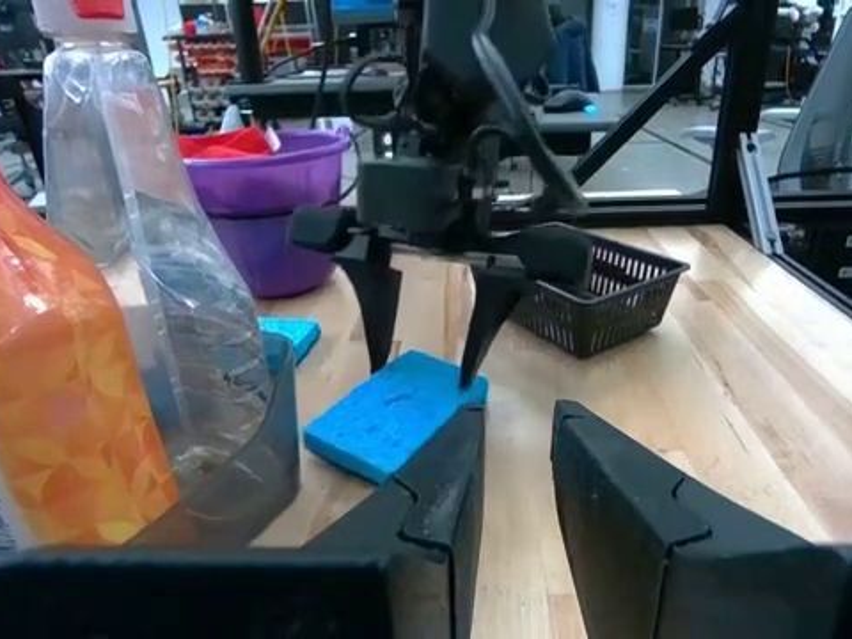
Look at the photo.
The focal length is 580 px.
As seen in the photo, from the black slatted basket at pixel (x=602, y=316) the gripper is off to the left.
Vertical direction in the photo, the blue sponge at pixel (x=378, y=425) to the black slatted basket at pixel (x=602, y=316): up.
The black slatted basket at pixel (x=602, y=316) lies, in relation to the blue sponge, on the right side of it in the image.
